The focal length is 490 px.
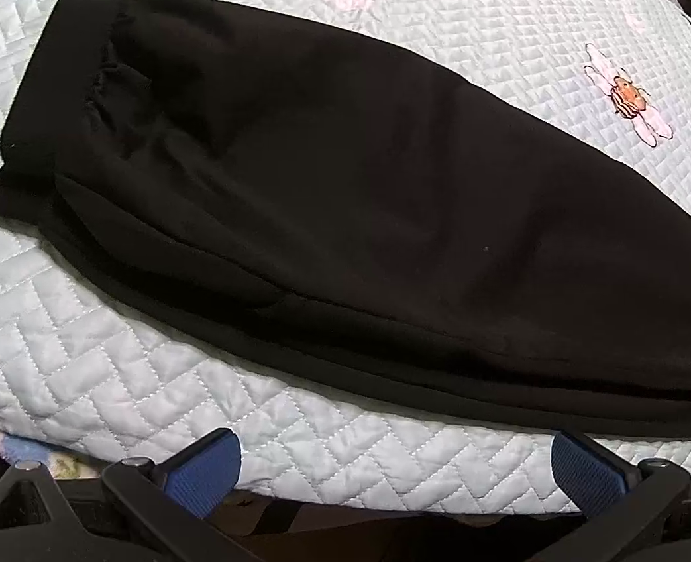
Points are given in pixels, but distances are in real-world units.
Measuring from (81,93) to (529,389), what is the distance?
11.01 inches

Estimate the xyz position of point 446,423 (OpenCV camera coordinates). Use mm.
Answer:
(51, 72, 243)

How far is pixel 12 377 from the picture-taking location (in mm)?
181

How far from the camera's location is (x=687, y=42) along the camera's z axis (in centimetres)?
72.6

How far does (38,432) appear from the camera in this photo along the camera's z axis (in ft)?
0.597

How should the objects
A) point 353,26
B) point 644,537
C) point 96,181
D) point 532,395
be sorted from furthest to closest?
1. point 353,26
2. point 532,395
3. point 96,181
4. point 644,537

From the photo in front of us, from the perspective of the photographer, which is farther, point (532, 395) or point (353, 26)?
point (353, 26)

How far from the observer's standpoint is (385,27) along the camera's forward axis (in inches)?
14.63

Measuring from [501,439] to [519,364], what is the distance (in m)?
0.042

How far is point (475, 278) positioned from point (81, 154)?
0.215 meters

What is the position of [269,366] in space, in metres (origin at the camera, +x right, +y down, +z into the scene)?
(-0.034, 0.037, 0.219)

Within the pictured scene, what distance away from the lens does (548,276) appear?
29.8 cm

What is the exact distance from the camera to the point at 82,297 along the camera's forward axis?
0.677ft

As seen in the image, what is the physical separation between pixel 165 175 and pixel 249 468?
136mm

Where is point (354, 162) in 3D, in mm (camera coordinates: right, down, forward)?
(4, -65, 267)

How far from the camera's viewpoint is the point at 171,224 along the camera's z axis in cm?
19.6

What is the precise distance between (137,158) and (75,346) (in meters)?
0.090

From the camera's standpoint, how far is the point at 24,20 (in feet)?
0.863

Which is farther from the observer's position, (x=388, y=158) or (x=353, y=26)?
(x=353, y=26)

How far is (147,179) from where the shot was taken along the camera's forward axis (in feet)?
0.666

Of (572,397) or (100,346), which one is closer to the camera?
(100,346)

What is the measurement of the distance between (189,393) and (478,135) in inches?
9.14

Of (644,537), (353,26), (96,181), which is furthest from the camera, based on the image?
(353,26)
